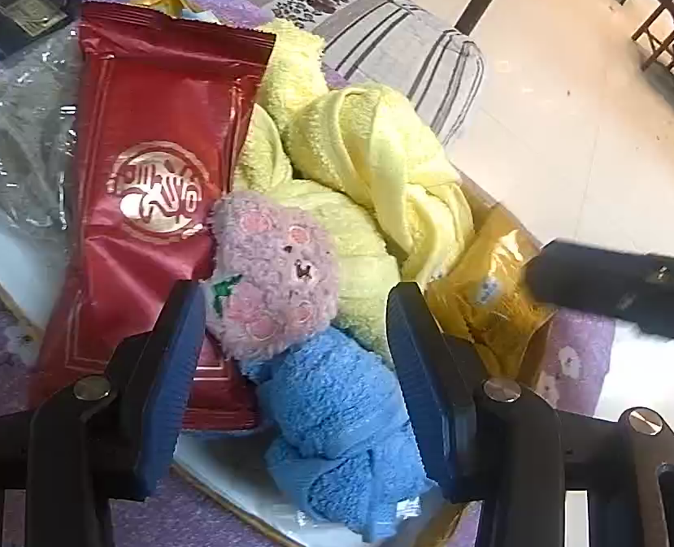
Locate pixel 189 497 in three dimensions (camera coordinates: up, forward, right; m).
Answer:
(-0.100, 0.196, -0.060)

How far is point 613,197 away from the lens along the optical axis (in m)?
1.665

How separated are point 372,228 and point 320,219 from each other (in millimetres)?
22

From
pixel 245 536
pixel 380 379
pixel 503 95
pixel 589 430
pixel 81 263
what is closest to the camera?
pixel 589 430

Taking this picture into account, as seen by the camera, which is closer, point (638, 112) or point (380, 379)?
point (380, 379)

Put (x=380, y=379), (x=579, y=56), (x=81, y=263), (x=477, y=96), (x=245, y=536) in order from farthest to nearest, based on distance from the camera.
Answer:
1. (x=579, y=56)
2. (x=477, y=96)
3. (x=245, y=536)
4. (x=380, y=379)
5. (x=81, y=263)

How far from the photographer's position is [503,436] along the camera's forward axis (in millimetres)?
74

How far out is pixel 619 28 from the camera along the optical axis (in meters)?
2.555

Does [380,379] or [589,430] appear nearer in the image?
[589,430]

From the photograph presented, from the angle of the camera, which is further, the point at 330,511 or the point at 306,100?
the point at 306,100

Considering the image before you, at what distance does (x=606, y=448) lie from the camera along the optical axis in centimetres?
7.2

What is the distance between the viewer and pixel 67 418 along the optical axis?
70mm

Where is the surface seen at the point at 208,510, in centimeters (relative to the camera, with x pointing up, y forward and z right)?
(-10.6, 19.7, -5.2)

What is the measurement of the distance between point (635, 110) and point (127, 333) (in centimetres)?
259.3

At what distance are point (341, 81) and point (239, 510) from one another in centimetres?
26.4

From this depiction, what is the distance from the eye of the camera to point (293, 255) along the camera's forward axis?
0.542 ft

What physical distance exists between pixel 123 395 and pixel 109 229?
95mm

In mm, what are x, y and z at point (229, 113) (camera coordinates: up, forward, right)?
(62, 186, -42)

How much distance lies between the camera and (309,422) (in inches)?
6.36

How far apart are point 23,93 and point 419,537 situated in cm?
25.2

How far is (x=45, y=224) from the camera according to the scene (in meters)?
0.181

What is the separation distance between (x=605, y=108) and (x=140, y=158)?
2.289 meters

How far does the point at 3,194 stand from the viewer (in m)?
0.177
